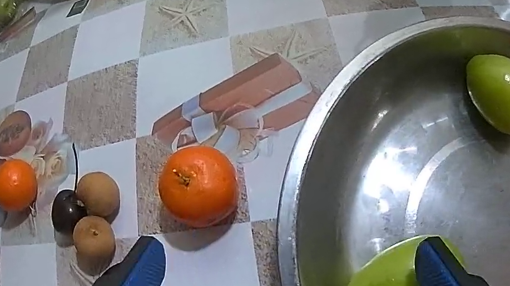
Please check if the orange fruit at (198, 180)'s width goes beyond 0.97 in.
Yep.
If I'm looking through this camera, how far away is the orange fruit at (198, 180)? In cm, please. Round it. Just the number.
15
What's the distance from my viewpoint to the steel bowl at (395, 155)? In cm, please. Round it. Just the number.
18
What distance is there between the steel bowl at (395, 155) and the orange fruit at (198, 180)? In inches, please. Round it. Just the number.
4
